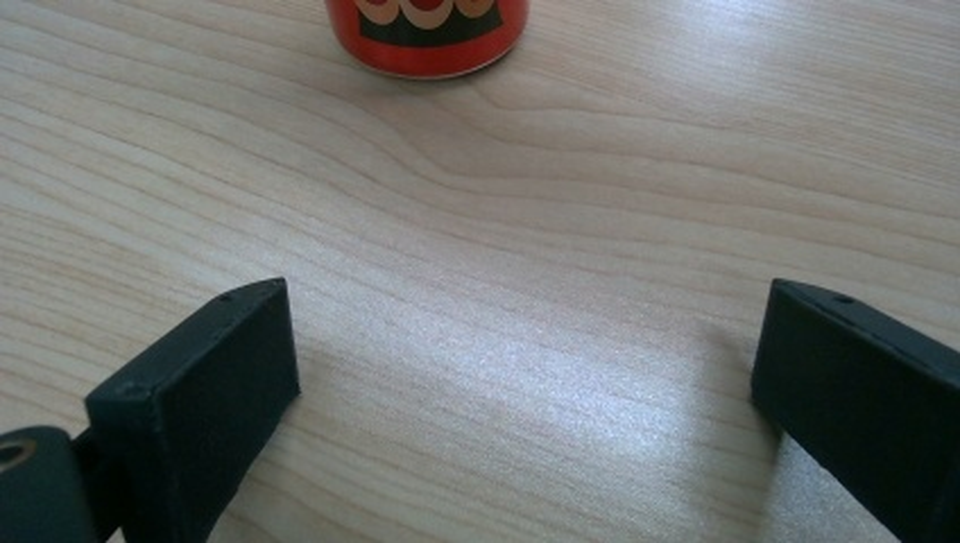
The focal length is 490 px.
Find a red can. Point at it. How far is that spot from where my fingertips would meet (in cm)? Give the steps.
Where the fingertips would meet: at (518, 299), depth ≈ 11.2 cm
Red can: at (415, 39), depth ≈ 12.2 cm
Forward = object depth - fingertip depth = 12.2 - 11.2 = 1.0 cm
Right of the fingertips ≈ -2.5 cm
Down from the fingertips ≈ -6.4 cm
Distance = sqrt(forward^2 + right^2 + down^2) = sqrt(1.0^2 + (-2.5)^2 + (-6.4)^2) = 6.9 cm
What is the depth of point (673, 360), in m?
0.10
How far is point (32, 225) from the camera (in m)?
0.12
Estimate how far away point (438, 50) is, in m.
0.12
